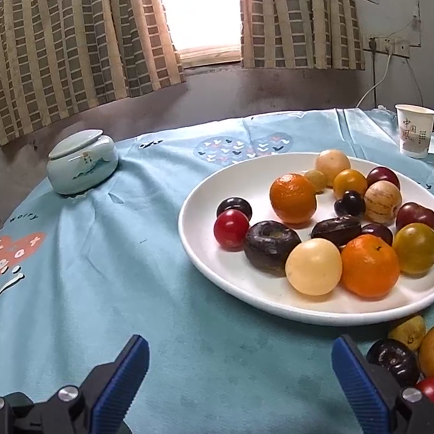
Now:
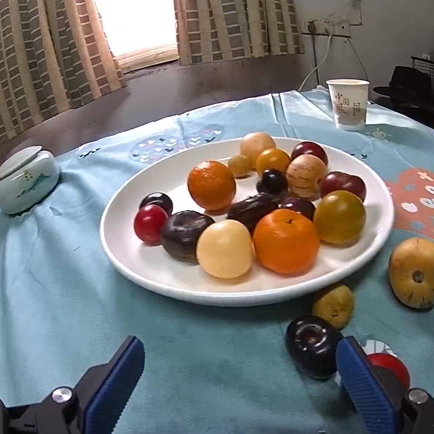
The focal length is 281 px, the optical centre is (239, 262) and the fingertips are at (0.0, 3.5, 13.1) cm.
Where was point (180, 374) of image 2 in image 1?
[260, 386]
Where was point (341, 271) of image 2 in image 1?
[421, 303]
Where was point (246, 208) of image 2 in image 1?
[334, 229]
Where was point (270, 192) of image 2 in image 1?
[351, 213]
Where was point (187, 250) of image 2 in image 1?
[274, 263]
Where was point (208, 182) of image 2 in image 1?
[293, 195]
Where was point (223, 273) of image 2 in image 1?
[311, 290]
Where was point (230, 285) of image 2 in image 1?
[313, 302]
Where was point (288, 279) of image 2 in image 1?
[368, 303]
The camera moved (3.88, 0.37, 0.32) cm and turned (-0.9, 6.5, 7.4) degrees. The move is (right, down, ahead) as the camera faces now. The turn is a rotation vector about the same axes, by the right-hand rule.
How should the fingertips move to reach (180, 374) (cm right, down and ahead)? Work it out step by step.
In image 1: (260, 386)
Lens distortion: too large to triangulate
Estimated depth ≈ 15.4 cm
Right of the camera ≈ -3.5 cm
Down from the camera ≈ 6.7 cm
Offset = (right, down, depth) − fingertips = (-3.5, 6.7, 15.4) − (0.0, 3.5, 13.1) = (-3.5, 3.2, 2.3) cm
Between the fingers? no
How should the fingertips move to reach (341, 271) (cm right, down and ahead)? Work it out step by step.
In image 1: (421, 303)
Lens distortion: too large to triangulate
Estimated depth ≈ 15.0 cm
Right of the camera ≈ 5.8 cm
Down from the camera ≈ 0.5 cm
Offset = (right, down, depth) − fingertips = (5.8, 0.5, 15.0) − (0.0, 3.5, 13.1) = (5.8, -3.0, 1.9) cm
Between the fingers? no
